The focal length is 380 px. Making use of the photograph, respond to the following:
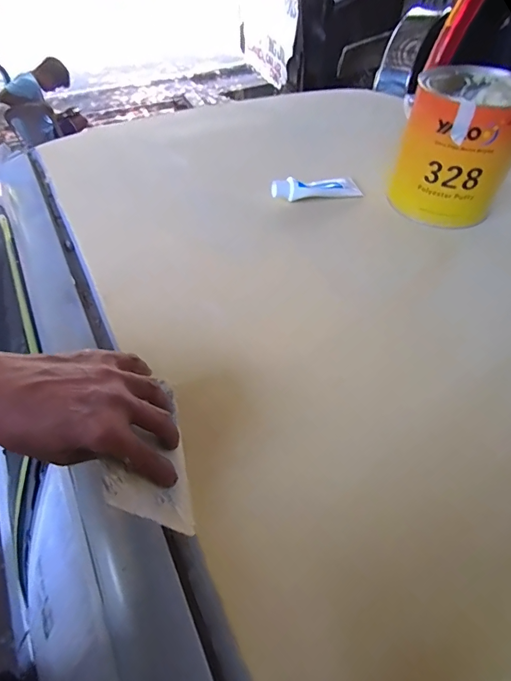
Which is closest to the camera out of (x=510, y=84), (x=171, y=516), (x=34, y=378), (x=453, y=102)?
(x=34, y=378)

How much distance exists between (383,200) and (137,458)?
0.528 m

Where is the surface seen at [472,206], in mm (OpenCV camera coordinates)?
(307, -189, 536)

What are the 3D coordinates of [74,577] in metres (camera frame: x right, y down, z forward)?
(-0.177, 0.232, 0.364)

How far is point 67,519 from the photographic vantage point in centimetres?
38.3

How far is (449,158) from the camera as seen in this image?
1.652 feet

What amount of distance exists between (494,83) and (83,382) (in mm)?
672

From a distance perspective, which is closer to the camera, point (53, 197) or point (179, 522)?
point (179, 522)

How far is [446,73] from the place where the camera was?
53.7 cm

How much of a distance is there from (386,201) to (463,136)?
0.134 metres

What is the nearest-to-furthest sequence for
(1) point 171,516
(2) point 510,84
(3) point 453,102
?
(1) point 171,516 < (3) point 453,102 < (2) point 510,84

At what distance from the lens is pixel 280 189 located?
1.949ft

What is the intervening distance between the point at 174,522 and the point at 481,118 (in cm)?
55.6

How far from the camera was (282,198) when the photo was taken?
59.7 centimetres

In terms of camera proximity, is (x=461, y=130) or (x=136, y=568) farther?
(x=461, y=130)

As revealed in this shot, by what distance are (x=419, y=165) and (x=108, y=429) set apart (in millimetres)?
525

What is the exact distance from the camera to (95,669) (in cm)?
31.3

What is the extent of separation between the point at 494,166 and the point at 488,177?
0.046ft

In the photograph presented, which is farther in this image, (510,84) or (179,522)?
(510,84)

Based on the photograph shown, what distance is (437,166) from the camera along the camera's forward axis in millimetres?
516

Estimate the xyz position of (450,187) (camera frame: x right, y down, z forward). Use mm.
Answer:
(269, -211, 524)

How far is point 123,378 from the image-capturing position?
11.18 inches

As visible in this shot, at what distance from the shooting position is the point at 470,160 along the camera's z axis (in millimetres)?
496
